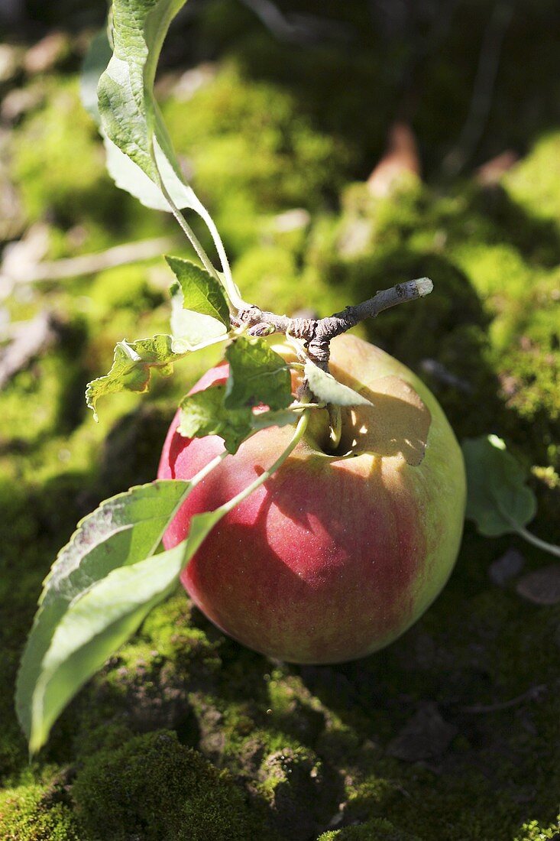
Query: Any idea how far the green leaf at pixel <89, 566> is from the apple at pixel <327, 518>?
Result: 5.5 centimeters
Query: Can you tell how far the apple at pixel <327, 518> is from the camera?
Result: 27.1 centimeters
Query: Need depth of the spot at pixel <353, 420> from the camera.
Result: 29.3 centimeters
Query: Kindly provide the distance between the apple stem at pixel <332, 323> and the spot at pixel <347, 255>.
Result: 13.3 centimeters
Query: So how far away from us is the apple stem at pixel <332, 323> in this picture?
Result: 28.1 centimeters
